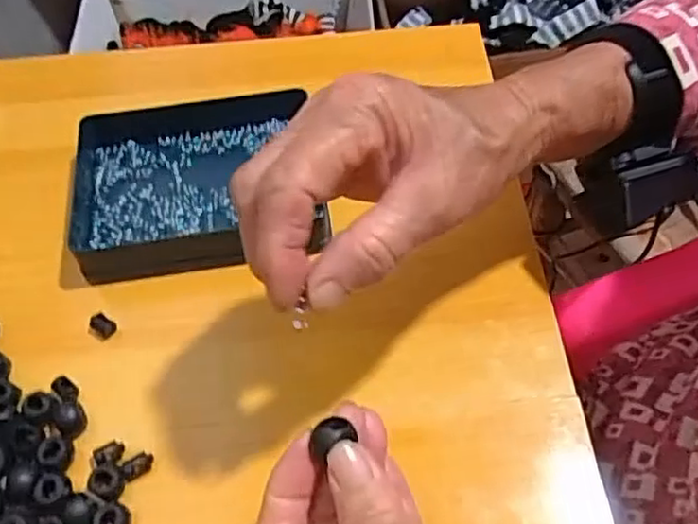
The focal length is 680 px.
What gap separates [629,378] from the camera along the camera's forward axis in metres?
0.41

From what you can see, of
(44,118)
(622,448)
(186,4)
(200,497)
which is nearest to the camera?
(200,497)

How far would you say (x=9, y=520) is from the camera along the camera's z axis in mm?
306

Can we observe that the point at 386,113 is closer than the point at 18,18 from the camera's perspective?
Yes

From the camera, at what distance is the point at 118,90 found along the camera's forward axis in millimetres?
486

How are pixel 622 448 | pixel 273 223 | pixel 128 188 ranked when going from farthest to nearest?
pixel 128 188 > pixel 622 448 > pixel 273 223

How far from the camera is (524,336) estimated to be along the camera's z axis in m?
0.37

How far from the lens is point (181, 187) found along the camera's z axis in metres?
0.43

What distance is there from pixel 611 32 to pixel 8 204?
14.55 inches

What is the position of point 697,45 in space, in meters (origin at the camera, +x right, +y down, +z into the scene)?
(0.167, -0.103, 0.324)

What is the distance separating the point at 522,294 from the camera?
0.38 meters

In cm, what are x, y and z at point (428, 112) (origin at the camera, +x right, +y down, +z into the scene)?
(3.0, -5.6, 25.1)

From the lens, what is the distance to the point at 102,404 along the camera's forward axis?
355mm

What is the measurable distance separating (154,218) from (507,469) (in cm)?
24.9

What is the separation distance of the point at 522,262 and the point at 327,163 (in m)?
0.20

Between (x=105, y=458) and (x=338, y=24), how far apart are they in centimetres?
83.0

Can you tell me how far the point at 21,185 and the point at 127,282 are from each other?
11.7 cm

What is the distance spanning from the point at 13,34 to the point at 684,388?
3.360 feet

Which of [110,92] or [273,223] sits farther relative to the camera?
[110,92]

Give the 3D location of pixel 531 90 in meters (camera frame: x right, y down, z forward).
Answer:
(0.078, -0.074, 0.291)

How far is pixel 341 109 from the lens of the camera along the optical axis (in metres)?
0.24

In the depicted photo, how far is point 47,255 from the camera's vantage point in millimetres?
410

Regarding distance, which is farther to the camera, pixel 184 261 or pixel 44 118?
pixel 44 118
